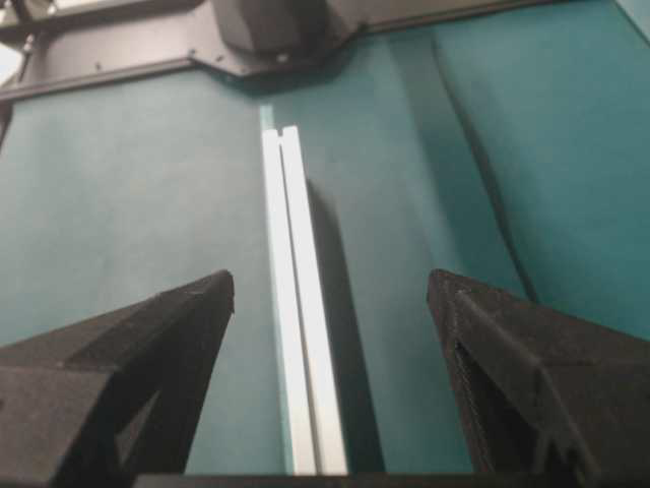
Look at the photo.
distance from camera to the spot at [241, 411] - 452 millimeters
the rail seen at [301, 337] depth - 444 millimeters
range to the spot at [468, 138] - 590 millimeters
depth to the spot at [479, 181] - 556 millimeters
